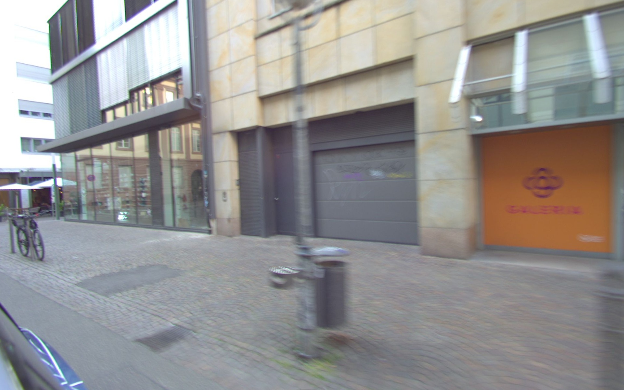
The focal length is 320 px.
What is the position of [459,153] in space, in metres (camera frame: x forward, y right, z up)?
(5.90, 2.78, 0.72)

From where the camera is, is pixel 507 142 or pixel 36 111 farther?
pixel 36 111

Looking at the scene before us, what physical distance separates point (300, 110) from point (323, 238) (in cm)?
615

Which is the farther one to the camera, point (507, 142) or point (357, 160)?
point (357, 160)

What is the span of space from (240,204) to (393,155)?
4.89m

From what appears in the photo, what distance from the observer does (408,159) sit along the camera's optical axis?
7243 millimetres

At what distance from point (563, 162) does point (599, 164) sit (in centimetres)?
50

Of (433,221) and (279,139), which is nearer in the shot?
(433,221)

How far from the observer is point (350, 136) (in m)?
7.92

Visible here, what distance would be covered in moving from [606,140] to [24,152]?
34.5m

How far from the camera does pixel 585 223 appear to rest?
5703mm

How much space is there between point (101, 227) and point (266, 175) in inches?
407

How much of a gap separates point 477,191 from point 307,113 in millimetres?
5022

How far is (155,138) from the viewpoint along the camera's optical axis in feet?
39.6

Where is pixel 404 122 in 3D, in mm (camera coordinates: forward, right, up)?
(7086, 2126, 1529)

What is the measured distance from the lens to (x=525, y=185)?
6.20 m

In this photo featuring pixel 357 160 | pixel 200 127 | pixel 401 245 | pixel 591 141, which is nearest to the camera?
pixel 591 141

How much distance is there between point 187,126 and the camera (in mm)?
11446

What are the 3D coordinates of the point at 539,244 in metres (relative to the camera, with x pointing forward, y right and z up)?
(6.12, 4.38, -0.92)

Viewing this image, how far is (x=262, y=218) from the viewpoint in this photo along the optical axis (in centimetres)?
912

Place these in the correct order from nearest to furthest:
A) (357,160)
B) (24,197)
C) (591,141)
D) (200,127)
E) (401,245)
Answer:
(591,141) < (401,245) < (357,160) < (200,127) < (24,197)

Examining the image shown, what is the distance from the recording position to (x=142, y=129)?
12307 mm

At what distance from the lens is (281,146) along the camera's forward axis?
929cm
